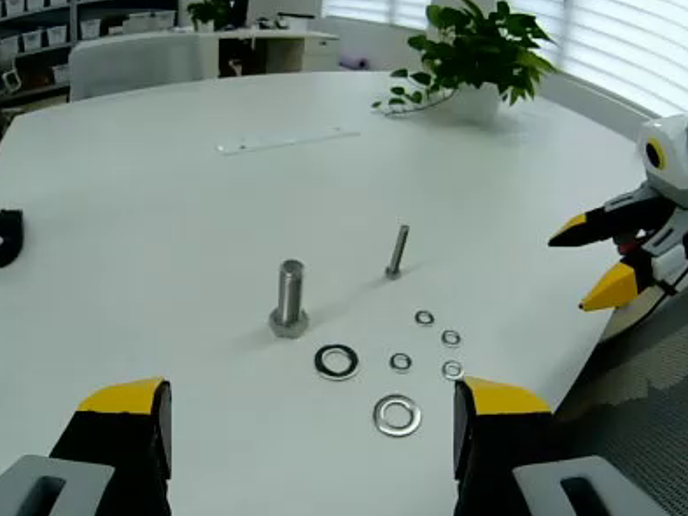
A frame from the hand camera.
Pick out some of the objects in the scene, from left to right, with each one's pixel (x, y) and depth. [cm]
1. white storage bin: [32, 41], 301.1 cm
2. large metal bolt: [287, 319], 30.1 cm

